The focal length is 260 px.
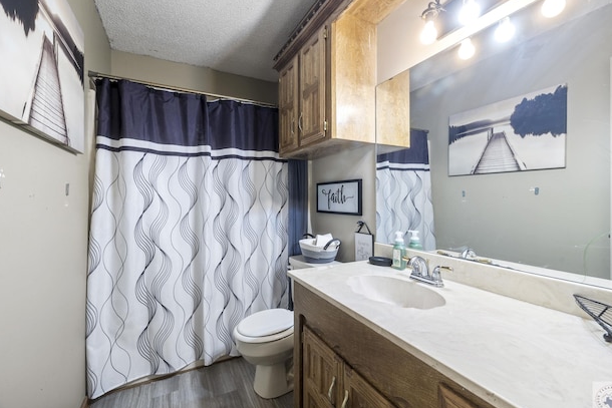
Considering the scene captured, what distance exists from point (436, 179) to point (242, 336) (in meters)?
1.42

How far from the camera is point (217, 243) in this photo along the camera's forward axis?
2006mm

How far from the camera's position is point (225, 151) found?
2.06m

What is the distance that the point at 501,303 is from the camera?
89cm

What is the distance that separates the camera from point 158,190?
1.83 metres

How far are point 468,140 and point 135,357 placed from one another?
2.41m

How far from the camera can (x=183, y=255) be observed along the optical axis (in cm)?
190

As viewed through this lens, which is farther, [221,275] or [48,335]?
[221,275]

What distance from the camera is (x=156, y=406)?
5.31 feet

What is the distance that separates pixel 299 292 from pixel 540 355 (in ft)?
2.86

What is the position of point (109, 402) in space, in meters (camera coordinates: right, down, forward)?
(-1.24, 1.25, 1.66)

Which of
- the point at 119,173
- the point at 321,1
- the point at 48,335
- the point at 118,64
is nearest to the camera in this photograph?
the point at 48,335

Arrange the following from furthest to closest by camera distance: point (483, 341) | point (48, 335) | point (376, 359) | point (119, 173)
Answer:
point (119, 173)
point (48, 335)
point (376, 359)
point (483, 341)

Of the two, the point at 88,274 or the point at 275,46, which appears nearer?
the point at 88,274

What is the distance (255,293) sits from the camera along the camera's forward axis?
2156mm

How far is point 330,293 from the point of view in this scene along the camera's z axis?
3.32ft

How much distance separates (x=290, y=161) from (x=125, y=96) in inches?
48.7

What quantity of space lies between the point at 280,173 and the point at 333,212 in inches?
22.6

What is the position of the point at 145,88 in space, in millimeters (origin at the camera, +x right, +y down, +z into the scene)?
(-1105, -798, 1798)

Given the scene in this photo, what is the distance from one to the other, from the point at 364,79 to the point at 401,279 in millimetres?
1139

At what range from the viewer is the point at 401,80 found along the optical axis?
1438 millimetres

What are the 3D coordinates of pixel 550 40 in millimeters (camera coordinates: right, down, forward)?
(862, -577, 893)

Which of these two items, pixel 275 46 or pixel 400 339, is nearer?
pixel 400 339
